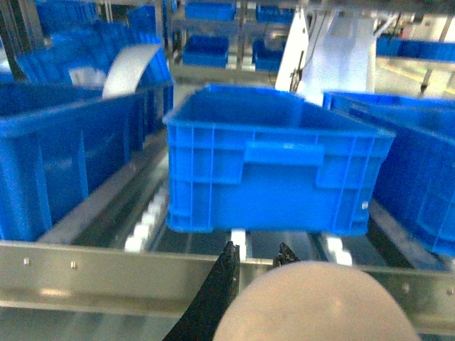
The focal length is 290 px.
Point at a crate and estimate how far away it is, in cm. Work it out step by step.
Position in the image: (263, 159)
Edges: (169, 158), (381, 162)
Apparent span = sqrt((381 - 169)^2 + (162 - 158)^2) = 212 px
Physical span ≈ 29.7 cm
Distance from the camera = focal length * physical span / apparent span = 290 * 29.7 / 212 = 40.6 cm
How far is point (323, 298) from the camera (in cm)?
7.0
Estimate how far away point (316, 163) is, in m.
0.381
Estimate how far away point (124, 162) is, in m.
0.654
